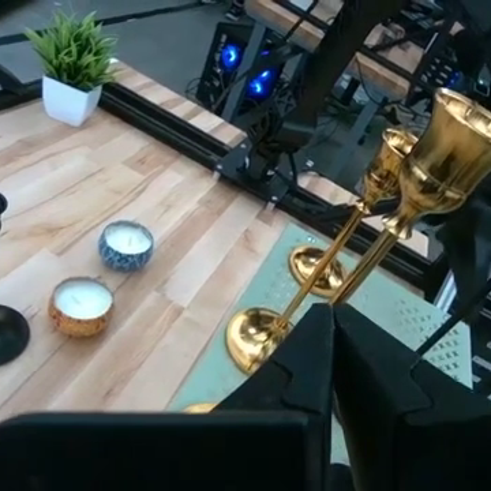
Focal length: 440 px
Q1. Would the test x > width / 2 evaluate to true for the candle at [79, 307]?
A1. No

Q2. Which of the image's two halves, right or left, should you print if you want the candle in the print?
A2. Left

